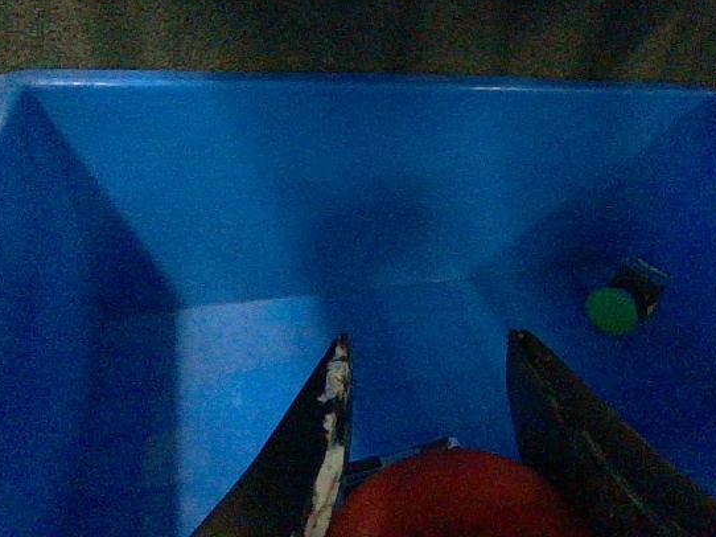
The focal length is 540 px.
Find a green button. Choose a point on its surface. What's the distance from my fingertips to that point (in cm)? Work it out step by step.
Where the fingertips would meet: at (431, 351), depth ≈ 10.0 cm
Green button: at (612, 308), depth ≈ 40.2 cm
Forward = object depth - fingertip depth = 40.2 - 10.0 = 30.2 cm
Right of the fingertips ≈ 16.3 cm
Down from the fingertips ≈ 3.6 cm
Distance = √(forward² + right² + down²) = √(30.2² + 16.3² + 3.6²) = 34.5 cm
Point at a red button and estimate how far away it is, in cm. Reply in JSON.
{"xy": [447, 499], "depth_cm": 6.9}
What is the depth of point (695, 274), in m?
0.412
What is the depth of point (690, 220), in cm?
41.5
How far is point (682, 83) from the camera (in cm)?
40.3
